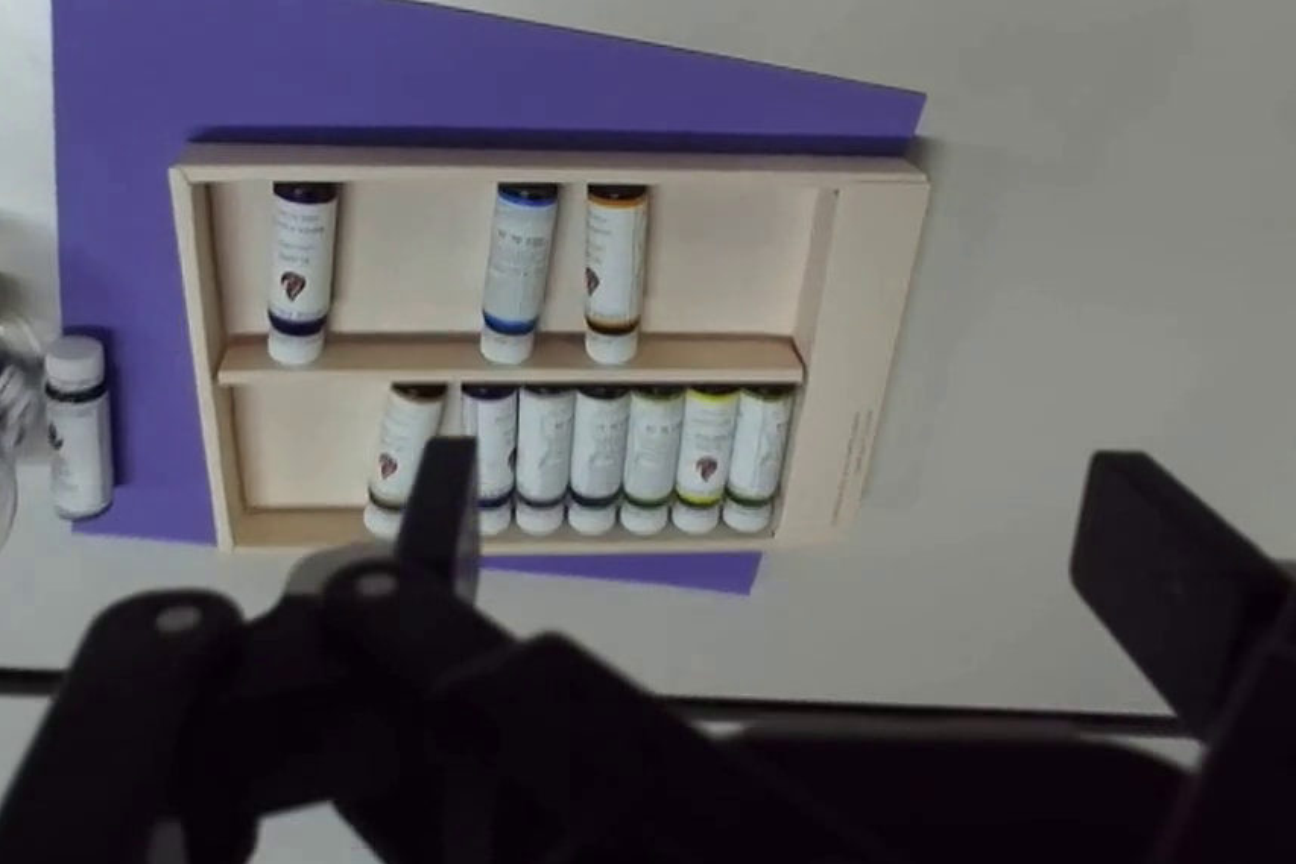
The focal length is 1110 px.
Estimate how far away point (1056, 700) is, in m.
0.648
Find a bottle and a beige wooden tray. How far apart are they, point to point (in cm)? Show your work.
Bottle: at (73, 360), depth ~ 44.2 cm
Beige wooden tray: at (783, 231), depth ~ 46.4 cm
Offset in the image plane ~ 29.0 cm
Depth offset = 46.4 - 44.2 = 2.2 cm
Distance = sqrt(offset in the image plane**2 + depth offset**2) = sqrt(29.0**2 + 2.2**2) = 29.1 cm
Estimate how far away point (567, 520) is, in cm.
51.1
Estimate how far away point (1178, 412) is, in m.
0.545
